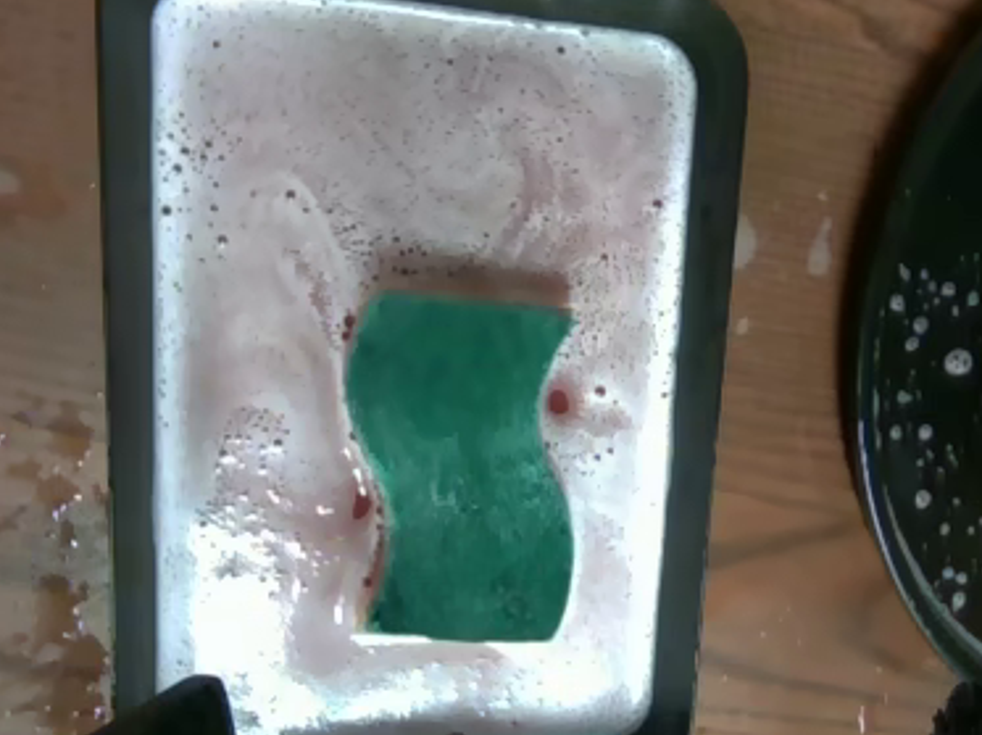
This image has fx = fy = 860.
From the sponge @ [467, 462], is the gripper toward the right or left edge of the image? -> right
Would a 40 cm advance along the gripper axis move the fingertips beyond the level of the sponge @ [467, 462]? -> yes
